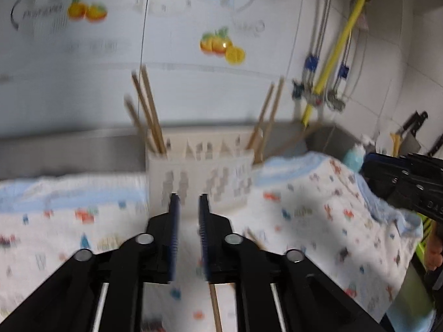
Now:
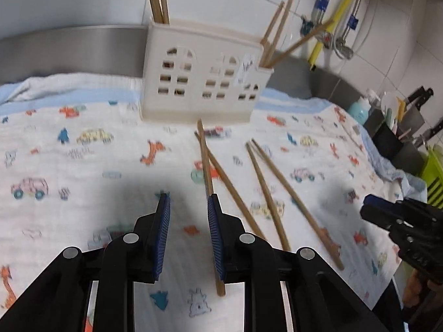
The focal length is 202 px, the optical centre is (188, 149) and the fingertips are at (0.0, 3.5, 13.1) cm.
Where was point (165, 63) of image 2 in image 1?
[165, 183]
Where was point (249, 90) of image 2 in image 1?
[244, 184]
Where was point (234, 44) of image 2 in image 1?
[225, 159]
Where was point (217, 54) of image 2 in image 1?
[211, 169]
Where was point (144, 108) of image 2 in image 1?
[151, 211]
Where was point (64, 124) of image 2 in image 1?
[83, 229]
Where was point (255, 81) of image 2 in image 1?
[248, 176]
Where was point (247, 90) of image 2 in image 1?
[242, 185]
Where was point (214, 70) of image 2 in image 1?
[209, 182]
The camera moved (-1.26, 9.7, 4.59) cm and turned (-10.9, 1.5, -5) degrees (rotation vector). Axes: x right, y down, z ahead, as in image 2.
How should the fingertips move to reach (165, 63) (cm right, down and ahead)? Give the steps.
Match in image 1: (165, 183)
Lens distortion: too large to triangulate
Estimated depth ≈ 22.9 cm
Right of the camera ≈ -2.8 cm
Down from the camera ≈ -10.4 cm
From the fingertips = (right, down, depth) - fingertips = (-2.8, -10.4, 22.9) - (0.0, 3.5, 13.1) = (-2.8, -13.9, 9.8) cm
Would the fingertips close on that exact spot? no
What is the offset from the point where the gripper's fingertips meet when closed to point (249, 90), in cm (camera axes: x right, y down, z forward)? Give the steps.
Match in image 1: (244, 184)
Lens distortion: too large to triangulate
Estimated depth ≈ 29.2 cm
Right of the camera ≈ 9.4 cm
Down from the camera ≈ -9.1 cm
From the fingertips = (right, down, depth) - fingertips = (9.4, -9.1, 29.2) - (0.0, 3.5, 13.1) = (9.4, -12.6, 16.1) cm
Would the fingertips close on that exact spot? no
